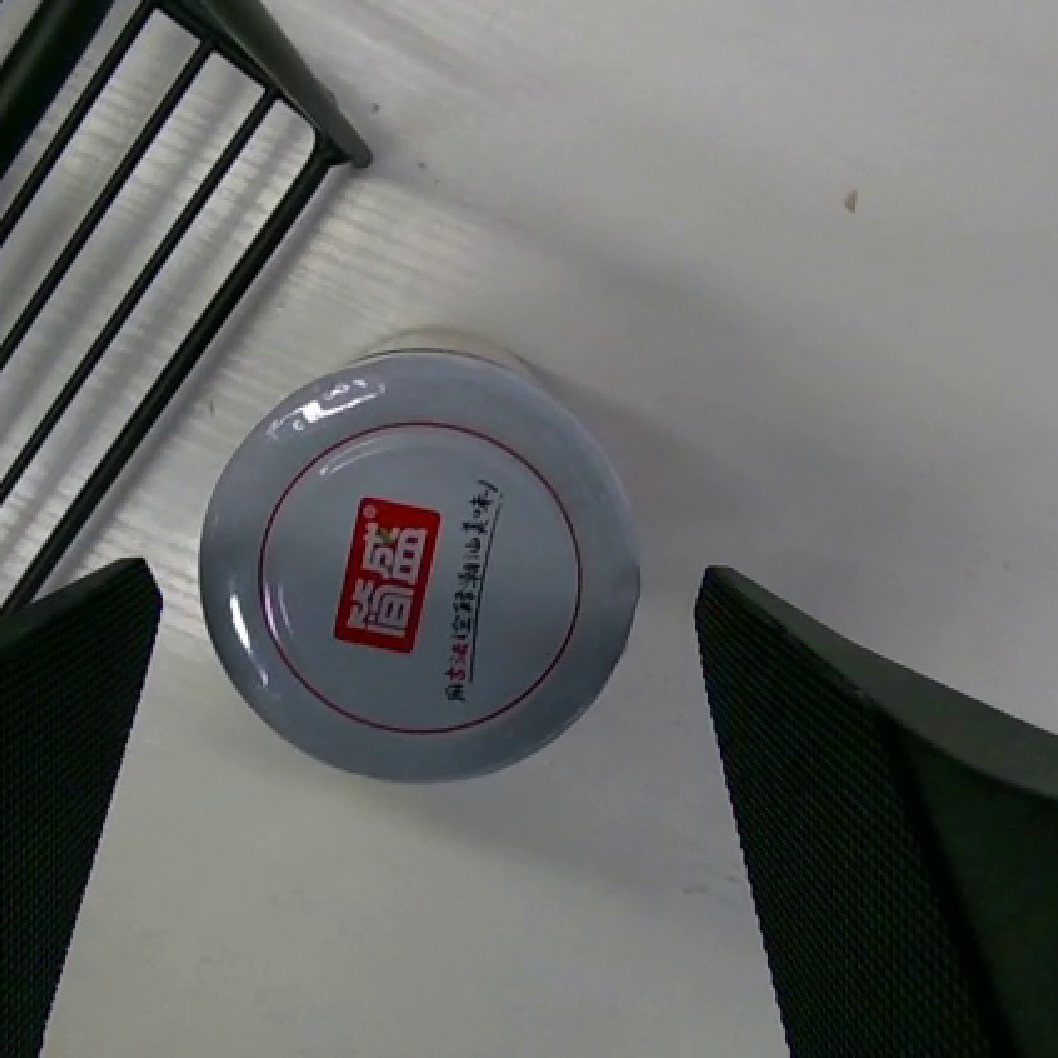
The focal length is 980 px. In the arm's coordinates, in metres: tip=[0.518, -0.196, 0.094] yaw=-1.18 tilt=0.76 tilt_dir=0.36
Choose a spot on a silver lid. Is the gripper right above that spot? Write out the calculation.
Silver lid: pixel (421, 571)
Spot straight below the gripper: (420, 580)
Offset right in the image ~ 0.001 m
Offset up in the image ~ 0.005 m
Image right, in the arm's axes = (cos(yaw), sin(yaw)) = (cos(-1.18), sin(-1.18)) = (0.381, -0.925)
Image up, in the arm's axes = (-sin(yaw), cos(yaw)) = (0.925, 0.381)
Move = offset right * image right + offset up * image up = 0.001 * (0.381, -0.925) + 0.005 * (0.925, 0.381) = (0.005, 0.001) m
New position = tip + move = (0.518, -0.196) + (0.005, 0.001) = (0.523, -0.195) m
Length of the move = sqrt(0.005**2 + 0.001**2) = 0.005 m
Lined up (within 0.02 m)? 0.005 < 0.02, so yes
